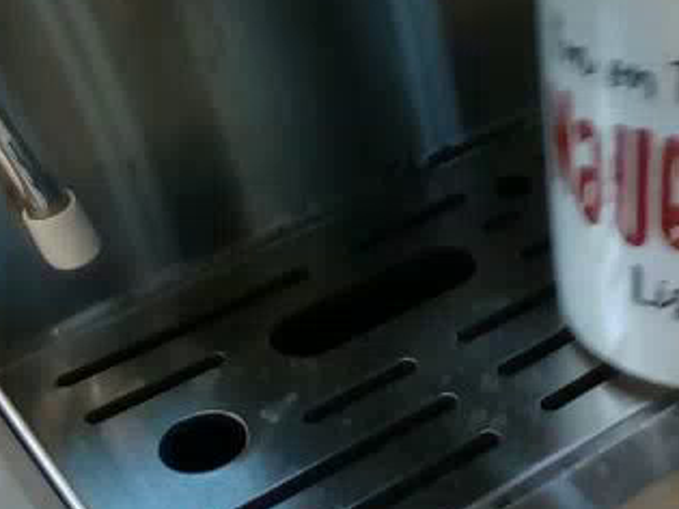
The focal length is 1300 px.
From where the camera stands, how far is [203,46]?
314 mm

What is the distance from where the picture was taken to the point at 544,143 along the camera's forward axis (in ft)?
1.210

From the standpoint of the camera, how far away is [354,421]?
28.7 cm

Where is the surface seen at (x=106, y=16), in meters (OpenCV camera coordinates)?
(-0.050, -0.051, 0.298)

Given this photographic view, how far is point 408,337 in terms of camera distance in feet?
1.006

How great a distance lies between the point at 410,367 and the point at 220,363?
46mm

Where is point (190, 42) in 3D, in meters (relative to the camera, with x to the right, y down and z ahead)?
(-0.034, -0.048, 0.312)

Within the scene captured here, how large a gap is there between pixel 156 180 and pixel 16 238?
35 mm

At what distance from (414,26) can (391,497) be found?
0.133 metres

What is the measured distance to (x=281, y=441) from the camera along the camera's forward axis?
0.285 m

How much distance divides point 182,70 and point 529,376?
107 mm

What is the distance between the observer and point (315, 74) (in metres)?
0.335

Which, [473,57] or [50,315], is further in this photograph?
[473,57]

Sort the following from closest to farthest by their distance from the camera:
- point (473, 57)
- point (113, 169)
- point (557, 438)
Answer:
point (557, 438) < point (113, 169) < point (473, 57)

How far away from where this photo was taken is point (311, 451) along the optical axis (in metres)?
0.281

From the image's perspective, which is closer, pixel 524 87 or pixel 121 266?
pixel 121 266

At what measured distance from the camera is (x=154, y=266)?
332 millimetres

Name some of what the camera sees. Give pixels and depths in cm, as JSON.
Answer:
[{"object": "espresso machine", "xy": [240, 31], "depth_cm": 31.8}]
